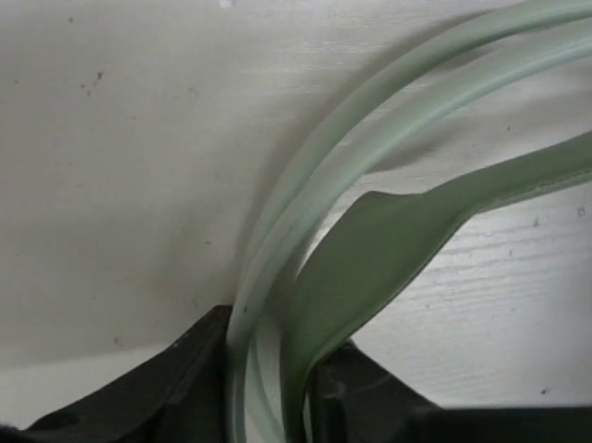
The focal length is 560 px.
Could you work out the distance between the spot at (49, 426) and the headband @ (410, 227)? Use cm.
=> Around 7 centimetres
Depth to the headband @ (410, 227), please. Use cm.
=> Around 11 centimetres
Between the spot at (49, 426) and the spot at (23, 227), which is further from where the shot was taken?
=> The spot at (23, 227)
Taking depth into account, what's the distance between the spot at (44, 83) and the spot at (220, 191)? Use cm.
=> Around 5 centimetres
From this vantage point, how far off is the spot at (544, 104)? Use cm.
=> Around 14 centimetres
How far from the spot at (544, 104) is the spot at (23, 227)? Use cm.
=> Around 13 centimetres
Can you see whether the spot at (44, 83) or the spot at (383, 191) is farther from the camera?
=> The spot at (383, 191)
